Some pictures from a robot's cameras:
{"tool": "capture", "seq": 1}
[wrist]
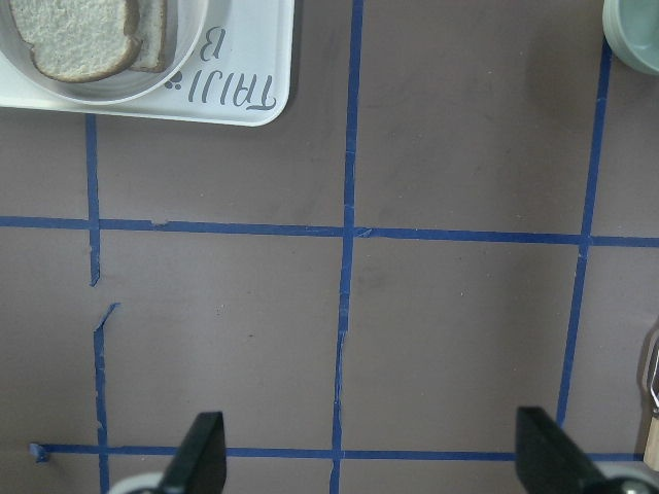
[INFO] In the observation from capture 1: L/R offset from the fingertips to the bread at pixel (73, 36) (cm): left 22.8
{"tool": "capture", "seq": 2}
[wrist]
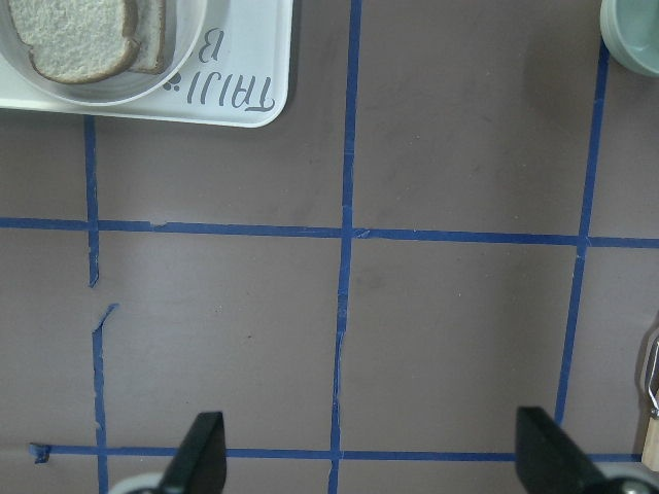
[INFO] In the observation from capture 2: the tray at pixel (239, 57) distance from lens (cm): 43.7
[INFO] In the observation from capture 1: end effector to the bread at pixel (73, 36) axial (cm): 26.2
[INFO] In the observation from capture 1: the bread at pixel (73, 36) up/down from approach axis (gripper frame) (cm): up 20.6
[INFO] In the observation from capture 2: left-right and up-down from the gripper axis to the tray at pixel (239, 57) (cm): left 9.7 / up 19.9
